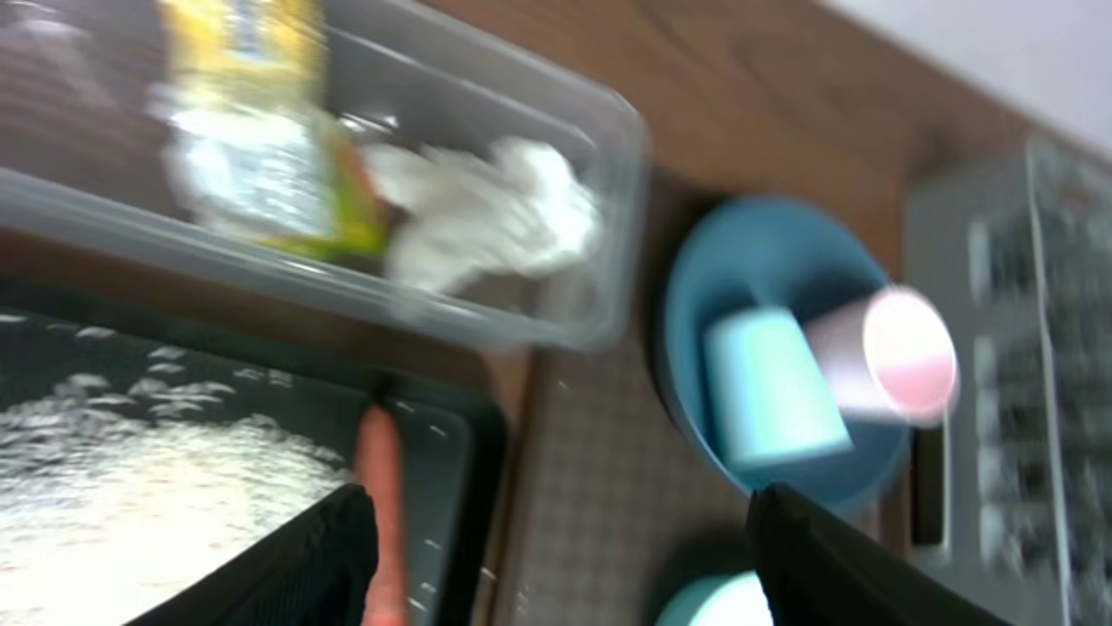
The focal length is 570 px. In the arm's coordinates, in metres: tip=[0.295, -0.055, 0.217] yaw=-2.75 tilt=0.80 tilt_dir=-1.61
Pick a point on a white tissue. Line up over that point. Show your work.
White tissue: pixel (504, 214)
Going straight down, the gripper lands at: (390, 477)
Error right in the picture ≈ 0.041 m
Error up in the picture ≈ 0.130 m
Picture right, in the arm's axes = (cos(yaw), sin(yaw)) = (cos(-2.75), sin(-2.75)) = (-0.924, -0.382)
Picture up, in the arm's axes = (-sin(yaw), cos(yaw)) = (0.382, -0.924)
Move = error right × picture right + error up × picture up = 0.041 × (-0.924, -0.382) + 0.130 × (0.382, -0.924) = (0.012, -0.136) m
Target = tip + move = (0.295, -0.055) + (0.012, -0.136) = (0.307, -0.191) m
Length of the move = √(0.012² + (-0.136)²) = 0.137 m
Lined up already (within 0.02 m)? 0.137 ≥ 0.02, so no
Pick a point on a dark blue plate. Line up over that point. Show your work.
Dark blue plate: pixel (767, 253)
Going straight down, the gripper lands at: (390, 477)
Error right in the picture ≈ 0.248 m
Error up in the picture ≈ 0.155 m
Picture right, in the arm's axes = (cos(yaw), sin(yaw)) = (cos(-2.75), sin(-2.75)) = (-0.924, -0.382)
Picture up, in the arm's axes = (-sin(yaw), cos(yaw)) = (0.382, -0.924)
Move = error right × picture right + error up × picture up = 0.248 × (-0.924, -0.382) + 0.155 × (0.382, -0.924) = (-0.170, -0.238) m
Target = tip + move = (0.295, -0.055) + (-0.170, -0.238) = (0.125, -0.293) m
Length of the move = √((-0.170)² + (-0.238)²) = 0.292 m
Lined up already (within 0.02 m)? 0.292 ≥ 0.02, so no
